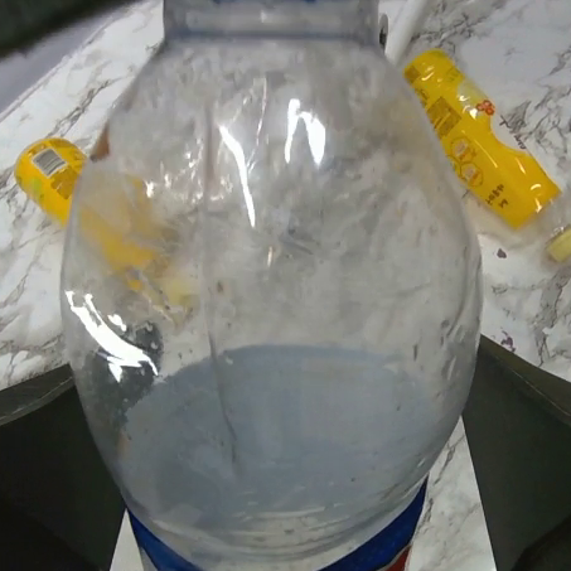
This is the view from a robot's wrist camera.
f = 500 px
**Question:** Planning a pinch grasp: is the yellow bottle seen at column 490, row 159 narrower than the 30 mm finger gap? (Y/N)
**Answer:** N.

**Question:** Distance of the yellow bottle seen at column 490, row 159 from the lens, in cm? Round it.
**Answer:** Approximately 41 cm.

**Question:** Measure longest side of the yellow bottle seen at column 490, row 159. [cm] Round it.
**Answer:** Best guess, 22 cm.

